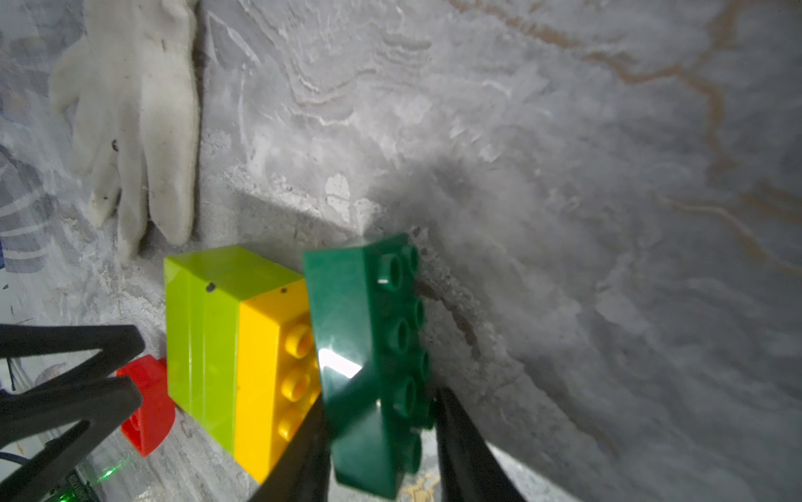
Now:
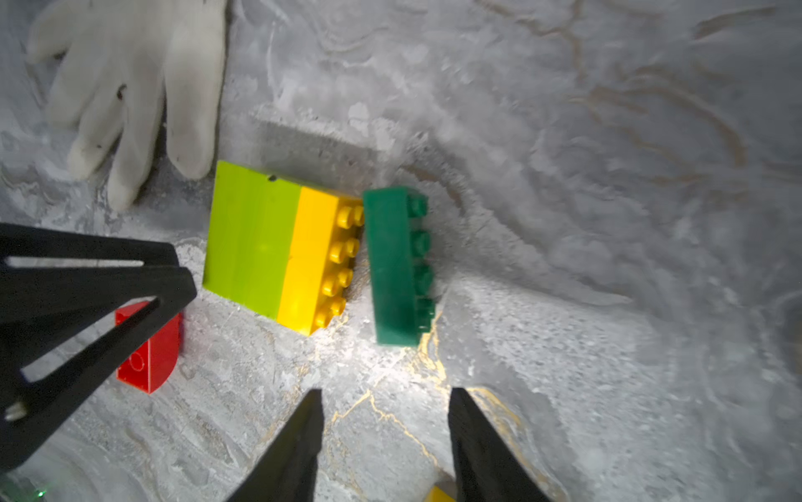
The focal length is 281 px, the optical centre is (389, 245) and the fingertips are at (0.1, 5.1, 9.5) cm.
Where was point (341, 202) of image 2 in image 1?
[287, 325]
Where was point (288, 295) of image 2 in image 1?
[241, 431]
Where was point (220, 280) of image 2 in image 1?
[178, 390]
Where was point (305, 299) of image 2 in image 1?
[258, 442]
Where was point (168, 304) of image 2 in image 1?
[101, 424]
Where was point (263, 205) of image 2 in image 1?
[205, 318]
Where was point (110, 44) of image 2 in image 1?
[103, 94]
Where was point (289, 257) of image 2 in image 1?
[237, 387]
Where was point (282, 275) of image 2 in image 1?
[233, 406]
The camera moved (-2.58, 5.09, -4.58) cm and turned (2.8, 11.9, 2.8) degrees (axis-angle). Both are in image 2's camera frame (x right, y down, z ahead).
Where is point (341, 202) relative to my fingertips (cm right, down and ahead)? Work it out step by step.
In image 1: (287, 325)
Lens distortion: small
With the camera's turn undone = (287, 325) rotated by (-2.8, -11.9, -2.8) degrees = (217, 357)
Shift in y = 357 − 202 = 155 px
Pixels from centre = 357 − 245 = 112 px
Depth = (focal length × move down − pixels from centre × move ahead) / shift = (281 × 5.09 − 112 × (-4.58)) / 155 = (1430.29 − (-512.96)) / 155 = 1943.25 / 155 = 12.5 cm
Right of the camera = (x − centre x) × depth / focal length = (341 − 389) × 12.5 / 281 = -2.1 cm
Down from the camera = (y − centre y) × depth / focal length = (202 − 245) × 12.5 / 281 = -1.9 cm
Offset = (right, down, depth) − fingertips = (-2.1, -1.9, 12.5) − (0.1, 5.1, 9.5) = (-2.2, -7.0, 3.0) cm
Is that point where the fingertips would close? no
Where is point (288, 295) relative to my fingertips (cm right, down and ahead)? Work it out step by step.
In image 1: (241, 431)
Lens distortion: small
With the camera's turn undone = (241, 431) rotated by (-2.8, -11.9, -2.8) degrees = (160, 492)
Shift in y = 492 − 295 = 197 px
Pixels from centre = 492 − 245 = 247 px
Depth = (focal length × move down − pixels from centre × move ahead) / shift = (281 × 5.09 − 247 × (-4.58)) / 197 = (1430.29 − (-1131.26)) / 197 = 2561.55 / 197 = 13.0 cm
Right of the camera = (x − centre x) × depth / focal length = (288 − 389) × 13.0 / 281 = -4.7 cm
Down from the camera = (y − centre y) × depth / focal length = (295 − 245) × 13.0 / 281 = 2.3 cm
Offset = (right, down, depth) − fingertips = (-4.7, 2.3, 13.0) − (0.1, 5.1, 9.5) = (-4.8, -2.8, 3.5) cm
Is that point where the fingertips would close? no
